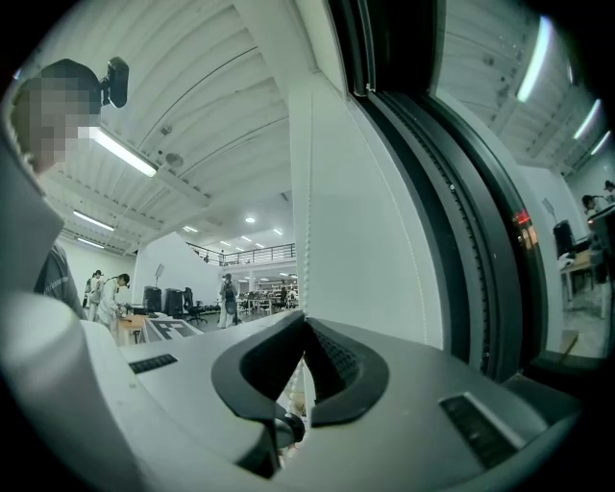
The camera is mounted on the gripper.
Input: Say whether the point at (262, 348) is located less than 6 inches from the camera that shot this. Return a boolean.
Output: True
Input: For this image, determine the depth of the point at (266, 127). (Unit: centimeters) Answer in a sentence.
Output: The camera is separated from the point at (266, 127) by 119.5 centimeters.
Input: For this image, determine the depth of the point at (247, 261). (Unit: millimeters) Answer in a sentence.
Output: Along the camera's viewing axis, the point at (247, 261) is 4614 millimeters out.
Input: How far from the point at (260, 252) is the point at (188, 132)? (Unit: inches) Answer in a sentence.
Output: The direct distance between the point at (188, 132) and the point at (260, 252) works out to 146.1 inches.
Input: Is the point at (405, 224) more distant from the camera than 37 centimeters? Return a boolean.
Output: False
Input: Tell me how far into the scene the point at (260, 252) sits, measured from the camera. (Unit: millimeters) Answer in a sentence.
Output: Looking through the camera, the point at (260, 252) is about 4459 millimeters away.
